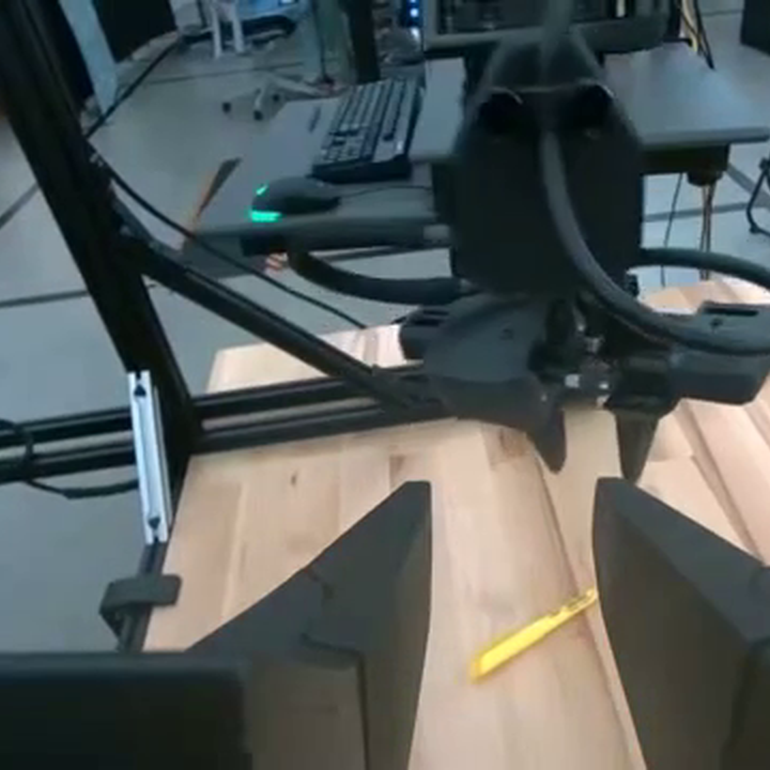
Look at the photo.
The yellow marker lies roughly 16.5 inches from the fingertips.
